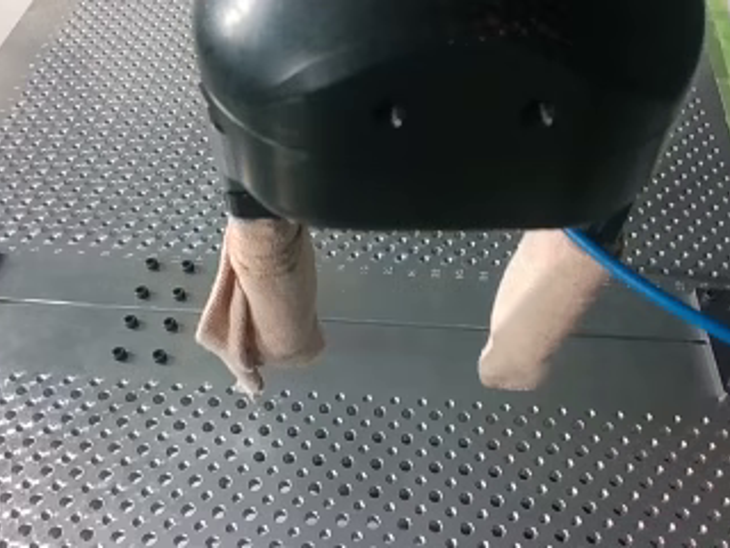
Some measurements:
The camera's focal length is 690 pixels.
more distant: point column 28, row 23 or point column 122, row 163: point column 28, row 23
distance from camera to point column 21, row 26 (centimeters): 82.6
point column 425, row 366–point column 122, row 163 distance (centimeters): 36.2
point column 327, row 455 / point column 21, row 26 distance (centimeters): 66.0
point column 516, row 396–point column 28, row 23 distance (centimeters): 71.2
